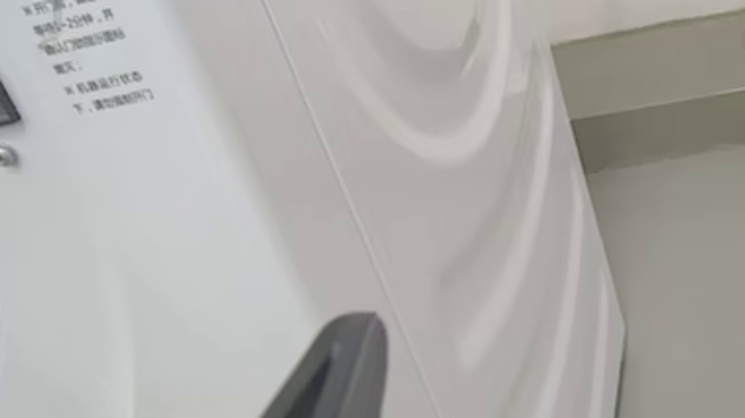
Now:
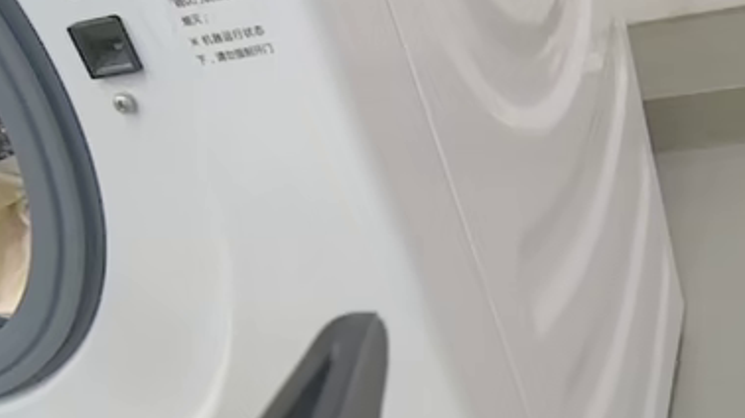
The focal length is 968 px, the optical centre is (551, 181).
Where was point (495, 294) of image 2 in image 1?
[412, 333]
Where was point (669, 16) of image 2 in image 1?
[600, 34]
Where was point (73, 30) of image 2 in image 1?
out of view
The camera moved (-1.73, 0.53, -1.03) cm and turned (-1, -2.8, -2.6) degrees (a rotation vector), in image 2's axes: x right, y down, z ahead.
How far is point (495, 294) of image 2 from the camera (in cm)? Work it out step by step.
In image 1: (412, 333)
Lens distortion: small
Corrected for the turn = (412, 333) rotated by (1, 2.8, 2.6) degrees = (454, 310)
Disparity in x = 454 − 495 = -41 px
Pixels from centre = 454 − 551 = -97 px
Depth = (focal length × move right − pixels from centre × move ahead) / disparity = (968 × (-1.73) − (-97) × (-1.03)) / (-41) = (-1674.64 − 99.91) / (-41) = -1774.55 / (-41) = 43.3 cm
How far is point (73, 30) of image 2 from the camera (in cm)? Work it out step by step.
In image 1: out of view, so can't triangulate
Depth ≈ 34.6 cm
